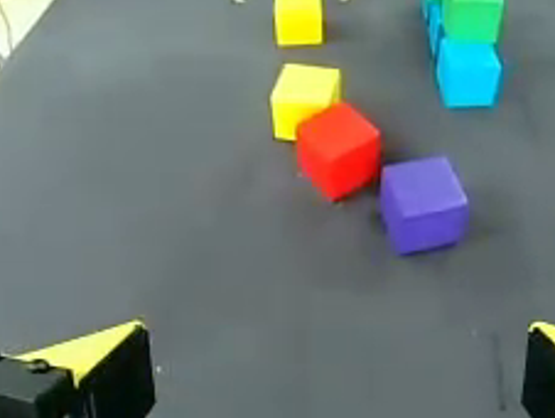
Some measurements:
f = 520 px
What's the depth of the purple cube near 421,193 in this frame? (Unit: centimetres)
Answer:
Roughly 22.0 cm from the viewpoint.
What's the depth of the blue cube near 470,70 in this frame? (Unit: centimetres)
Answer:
Roughly 28.6 cm from the viewpoint.
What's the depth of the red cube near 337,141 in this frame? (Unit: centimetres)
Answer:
Roughly 23.9 cm from the viewpoint.
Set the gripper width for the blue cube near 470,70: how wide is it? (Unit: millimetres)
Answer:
It's about 37 mm across.
